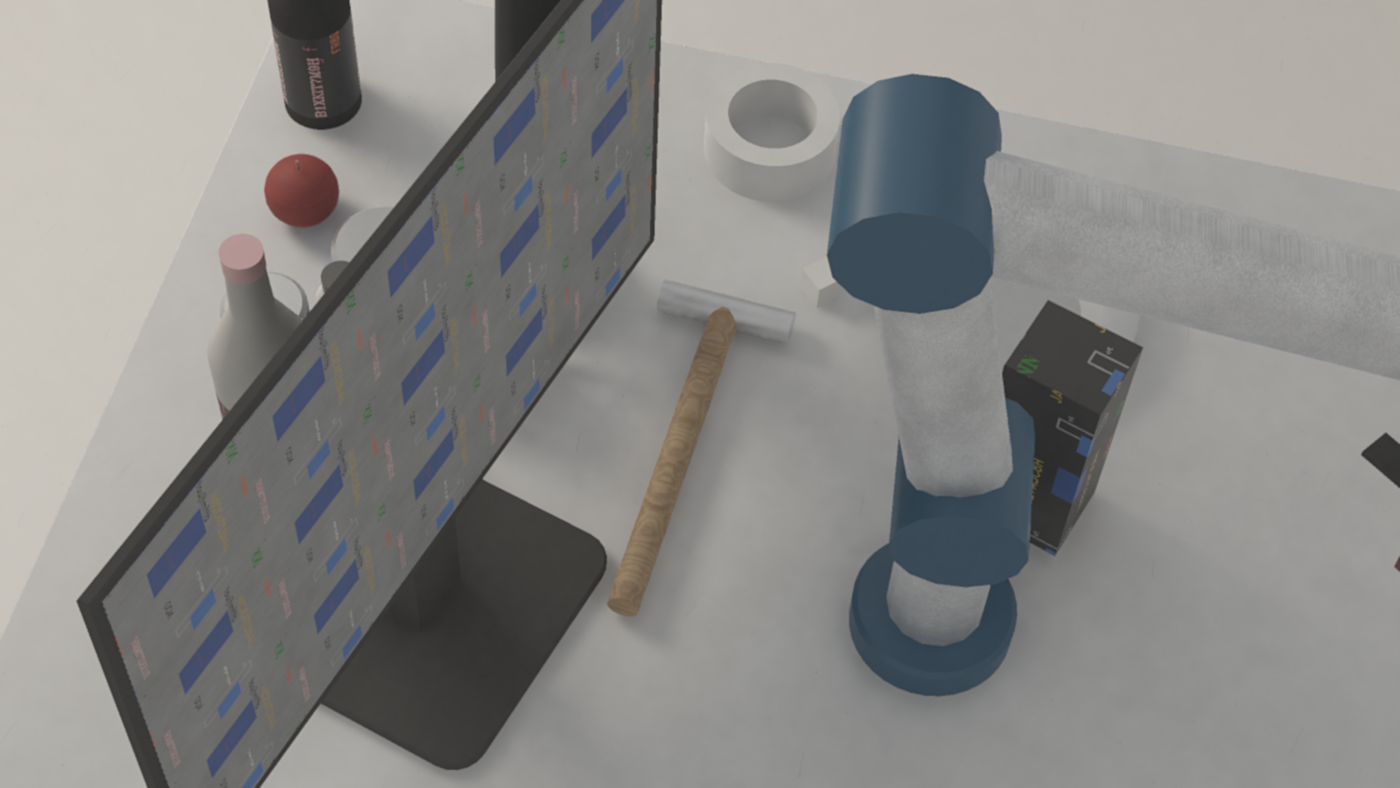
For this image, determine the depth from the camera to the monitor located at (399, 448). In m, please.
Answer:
1.53 metres, roughly.
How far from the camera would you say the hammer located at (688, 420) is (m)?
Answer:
Close to 1.87 metres.
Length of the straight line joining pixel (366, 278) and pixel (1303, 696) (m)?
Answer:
Roughly 0.82 metres in a straight line.
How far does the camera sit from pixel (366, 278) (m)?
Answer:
It's 1.37 metres away.
